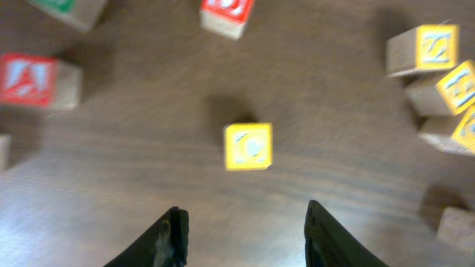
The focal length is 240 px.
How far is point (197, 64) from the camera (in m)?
0.190
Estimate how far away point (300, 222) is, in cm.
20.6
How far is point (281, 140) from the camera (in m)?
0.200
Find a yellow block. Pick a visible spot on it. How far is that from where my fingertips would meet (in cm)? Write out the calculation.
Where the fingertips would meet: pixel (235, 219), depth ≈ 9.5 cm
Yellow block: pixel (249, 145), depth ≈ 16.6 cm
Ahead = object depth − fingertip depth = 16.6 − 9.5 = 7.1 cm
Right of the fingertips ≈ 0.9 cm
Down from the fingertips ≈ -2.6 cm
Total distance = √(ahead² + right² + down²) = √(7.1² + 0.9² + (-2.6)²) = 7.6 cm
